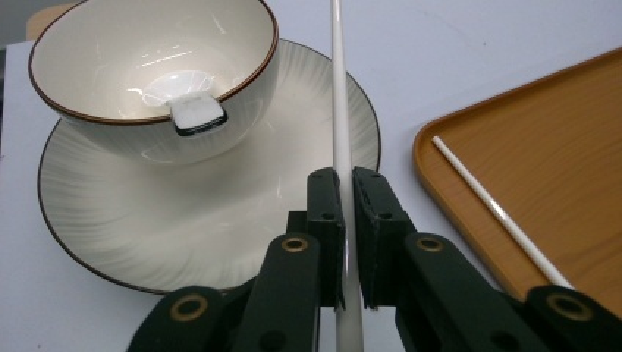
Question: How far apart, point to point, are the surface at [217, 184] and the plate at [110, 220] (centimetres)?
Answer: Just about 5.7 centimetres.

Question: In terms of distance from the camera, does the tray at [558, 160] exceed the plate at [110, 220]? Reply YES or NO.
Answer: YES

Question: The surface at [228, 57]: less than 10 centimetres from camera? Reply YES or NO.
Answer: NO

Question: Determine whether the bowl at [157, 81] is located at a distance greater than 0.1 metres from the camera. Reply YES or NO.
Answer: YES

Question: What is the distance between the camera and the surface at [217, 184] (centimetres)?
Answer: 18.4 centimetres or so.

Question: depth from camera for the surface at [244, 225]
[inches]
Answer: About 6.7 inches.

